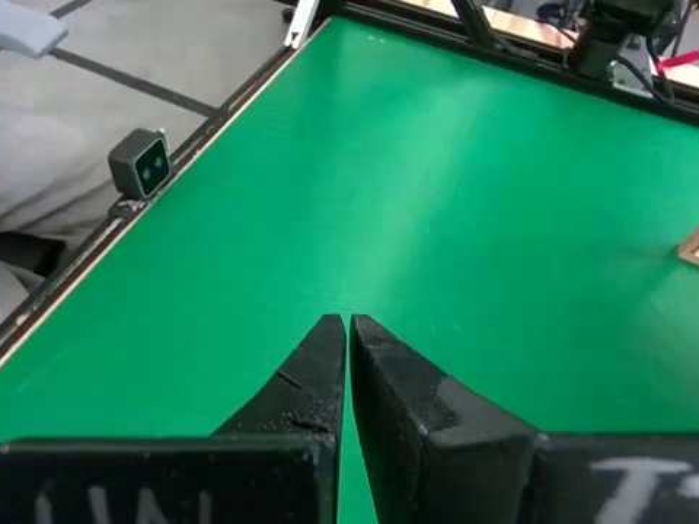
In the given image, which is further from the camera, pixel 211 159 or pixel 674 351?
pixel 211 159

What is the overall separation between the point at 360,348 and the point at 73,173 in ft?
2.302

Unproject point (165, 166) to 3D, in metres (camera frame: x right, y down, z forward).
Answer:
(-0.170, -0.088, 0.421)

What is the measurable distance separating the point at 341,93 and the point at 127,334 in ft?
1.247

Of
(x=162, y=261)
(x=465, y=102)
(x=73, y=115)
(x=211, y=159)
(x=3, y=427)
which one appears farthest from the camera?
(x=73, y=115)

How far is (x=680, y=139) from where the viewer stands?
614 millimetres

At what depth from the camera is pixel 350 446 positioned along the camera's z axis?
31.3 centimetres

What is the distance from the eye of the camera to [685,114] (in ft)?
2.084

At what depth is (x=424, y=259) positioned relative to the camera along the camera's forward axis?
1.396 ft

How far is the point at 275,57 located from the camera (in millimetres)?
608

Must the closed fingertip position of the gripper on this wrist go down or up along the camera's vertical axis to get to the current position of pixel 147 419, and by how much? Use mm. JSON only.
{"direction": "down", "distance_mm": 86}

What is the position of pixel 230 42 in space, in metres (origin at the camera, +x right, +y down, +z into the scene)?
(-0.600, -1.102, 2.321)

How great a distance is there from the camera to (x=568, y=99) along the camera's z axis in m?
0.634

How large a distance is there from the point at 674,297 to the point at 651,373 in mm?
95

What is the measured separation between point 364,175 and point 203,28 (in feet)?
7.636

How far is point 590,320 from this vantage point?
413 mm

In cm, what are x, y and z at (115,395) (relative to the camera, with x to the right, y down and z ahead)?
(-15.9, 9.0, 30.6)

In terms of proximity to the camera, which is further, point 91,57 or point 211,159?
point 91,57

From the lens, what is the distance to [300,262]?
1.315 ft

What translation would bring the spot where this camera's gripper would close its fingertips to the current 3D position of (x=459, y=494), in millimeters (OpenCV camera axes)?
(11, 7, -57)

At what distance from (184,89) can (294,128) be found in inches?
69.49

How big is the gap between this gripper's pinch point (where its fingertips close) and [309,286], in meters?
0.280

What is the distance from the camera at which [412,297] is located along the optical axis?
1.303ft

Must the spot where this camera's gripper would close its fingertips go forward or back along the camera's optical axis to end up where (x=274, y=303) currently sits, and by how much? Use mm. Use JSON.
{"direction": "forward", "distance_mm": 262}

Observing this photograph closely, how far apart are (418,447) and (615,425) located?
357 millimetres

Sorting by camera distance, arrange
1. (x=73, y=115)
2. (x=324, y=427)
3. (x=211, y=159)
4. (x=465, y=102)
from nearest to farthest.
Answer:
(x=324, y=427) < (x=211, y=159) < (x=465, y=102) < (x=73, y=115)

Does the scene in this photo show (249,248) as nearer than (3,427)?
No
